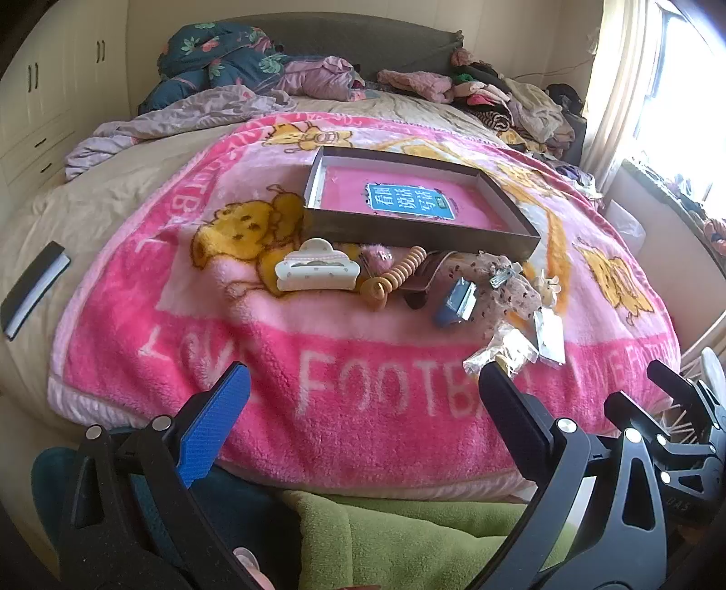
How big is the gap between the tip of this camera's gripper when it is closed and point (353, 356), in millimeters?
94

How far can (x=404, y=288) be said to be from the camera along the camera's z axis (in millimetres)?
256

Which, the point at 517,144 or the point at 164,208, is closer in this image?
the point at 164,208

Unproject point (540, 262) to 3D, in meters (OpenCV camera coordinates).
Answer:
(0.259, -0.040, 0.346)

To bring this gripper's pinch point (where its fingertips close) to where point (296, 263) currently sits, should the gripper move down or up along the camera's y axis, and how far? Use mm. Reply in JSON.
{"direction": "up", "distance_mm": 59}

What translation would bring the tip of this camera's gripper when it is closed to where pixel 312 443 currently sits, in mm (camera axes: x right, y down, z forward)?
(-37, 79, 51)

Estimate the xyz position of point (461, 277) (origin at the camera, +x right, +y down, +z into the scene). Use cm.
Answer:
(9.6, -1.2, 25.8)

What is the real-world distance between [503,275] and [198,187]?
1.423ft

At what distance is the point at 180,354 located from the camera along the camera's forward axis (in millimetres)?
198

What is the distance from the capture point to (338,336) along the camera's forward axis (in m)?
0.23

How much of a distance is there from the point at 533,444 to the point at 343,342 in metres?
0.18

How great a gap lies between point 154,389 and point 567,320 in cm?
43.9

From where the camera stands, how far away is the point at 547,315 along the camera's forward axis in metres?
0.27

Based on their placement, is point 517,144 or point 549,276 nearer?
point 549,276

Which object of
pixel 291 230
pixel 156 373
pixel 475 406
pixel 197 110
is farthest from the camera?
pixel 197 110

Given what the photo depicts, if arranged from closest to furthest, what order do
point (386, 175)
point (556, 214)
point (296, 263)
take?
point (296, 263) < point (386, 175) < point (556, 214)

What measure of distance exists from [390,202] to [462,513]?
38.3 centimetres

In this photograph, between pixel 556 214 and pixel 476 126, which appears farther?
pixel 476 126

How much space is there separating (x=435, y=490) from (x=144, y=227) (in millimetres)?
463

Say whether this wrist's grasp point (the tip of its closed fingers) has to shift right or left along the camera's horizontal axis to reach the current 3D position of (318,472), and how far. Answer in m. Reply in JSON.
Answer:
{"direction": "left", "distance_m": 0.033}

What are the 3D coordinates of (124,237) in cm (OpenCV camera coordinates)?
(-32.4, -7.1, 27.2)

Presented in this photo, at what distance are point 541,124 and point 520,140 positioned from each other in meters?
0.21

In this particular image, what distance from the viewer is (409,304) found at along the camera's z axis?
265 millimetres

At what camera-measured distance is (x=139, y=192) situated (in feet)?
1.26

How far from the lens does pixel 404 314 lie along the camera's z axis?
0.842ft

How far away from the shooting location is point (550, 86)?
1.37 metres

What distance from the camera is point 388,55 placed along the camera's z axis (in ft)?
4.88
